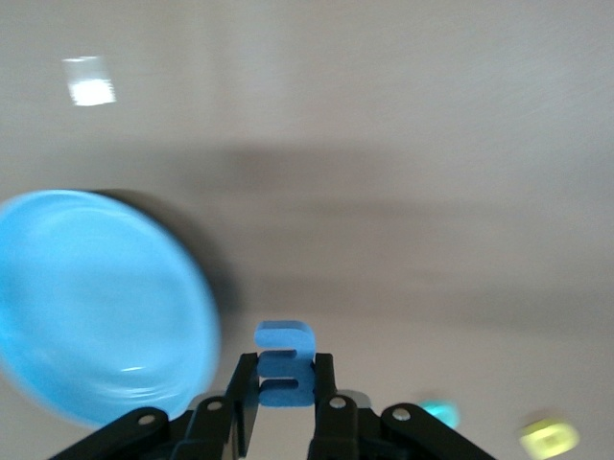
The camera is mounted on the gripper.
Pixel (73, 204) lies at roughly 26.2 centimetres from the camera.
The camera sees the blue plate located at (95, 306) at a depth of 29.6 centimetres.
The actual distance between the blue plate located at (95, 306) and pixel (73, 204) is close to 8.6 centimetres.
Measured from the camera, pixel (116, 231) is 26.9 centimetres away.
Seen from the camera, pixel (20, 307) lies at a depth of 30.0 centimetres.
